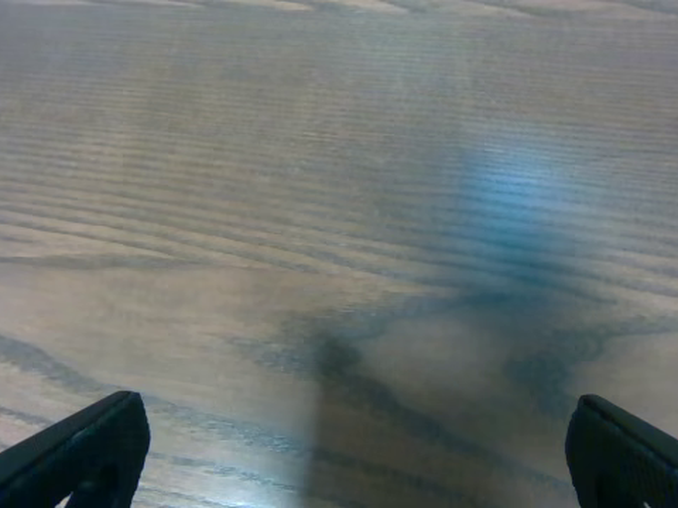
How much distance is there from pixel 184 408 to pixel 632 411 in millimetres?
177

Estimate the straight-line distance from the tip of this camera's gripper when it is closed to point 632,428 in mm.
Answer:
52

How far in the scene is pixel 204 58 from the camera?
0.912 feet

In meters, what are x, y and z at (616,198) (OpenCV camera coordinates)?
(0.129, -0.026, 0.209)

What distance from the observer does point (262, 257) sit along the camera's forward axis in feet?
0.71

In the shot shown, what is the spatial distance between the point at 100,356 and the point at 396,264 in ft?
0.45

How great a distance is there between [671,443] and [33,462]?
0.10 metres

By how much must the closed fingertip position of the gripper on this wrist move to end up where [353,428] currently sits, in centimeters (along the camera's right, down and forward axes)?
(0.4, 3.5, 8.5)

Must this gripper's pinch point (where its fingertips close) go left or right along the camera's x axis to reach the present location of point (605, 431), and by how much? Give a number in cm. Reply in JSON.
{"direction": "right", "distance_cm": 4.6}

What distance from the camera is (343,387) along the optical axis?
0.614ft

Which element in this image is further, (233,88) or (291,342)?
(233,88)

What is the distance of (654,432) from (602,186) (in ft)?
0.55

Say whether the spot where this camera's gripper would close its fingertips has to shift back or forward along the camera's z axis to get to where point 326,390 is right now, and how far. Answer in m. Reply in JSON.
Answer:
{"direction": "forward", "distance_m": 0.092}

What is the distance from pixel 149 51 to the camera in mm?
286

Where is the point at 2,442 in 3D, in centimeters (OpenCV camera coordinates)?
(-14.1, 7.9, 19.4)

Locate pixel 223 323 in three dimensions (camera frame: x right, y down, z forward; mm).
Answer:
(-51, 31, 204)

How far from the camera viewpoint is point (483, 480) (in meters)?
0.17

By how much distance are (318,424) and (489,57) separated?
214mm

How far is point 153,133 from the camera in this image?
0.26 m

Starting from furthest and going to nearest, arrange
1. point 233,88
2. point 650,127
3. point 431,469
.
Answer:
point 233,88, point 650,127, point 431,469

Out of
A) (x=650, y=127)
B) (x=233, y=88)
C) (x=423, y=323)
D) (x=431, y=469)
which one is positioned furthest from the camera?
(x=233, y=88)

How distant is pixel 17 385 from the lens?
20.3 cm

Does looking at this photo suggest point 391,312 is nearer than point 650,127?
Yes

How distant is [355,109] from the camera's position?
0.25 metres

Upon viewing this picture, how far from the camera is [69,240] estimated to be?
233mm

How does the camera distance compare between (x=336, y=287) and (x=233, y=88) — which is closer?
(x=336, y=287)

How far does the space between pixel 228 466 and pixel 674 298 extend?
0.640 feet
